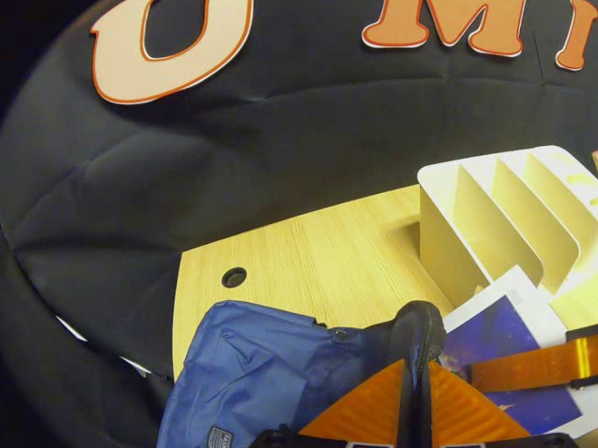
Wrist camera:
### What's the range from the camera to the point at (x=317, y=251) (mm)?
I'd estimate 565 millimetres.

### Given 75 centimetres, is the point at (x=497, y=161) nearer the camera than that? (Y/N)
Y

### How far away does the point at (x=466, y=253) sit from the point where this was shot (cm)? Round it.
The camera is 31 centimetres from the point at (x=466, y=253).

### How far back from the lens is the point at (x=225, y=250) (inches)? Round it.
I'd estimate 25 inches.

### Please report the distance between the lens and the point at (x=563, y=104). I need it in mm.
Approximately 481 millimetres.

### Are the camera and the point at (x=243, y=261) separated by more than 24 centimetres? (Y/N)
Y

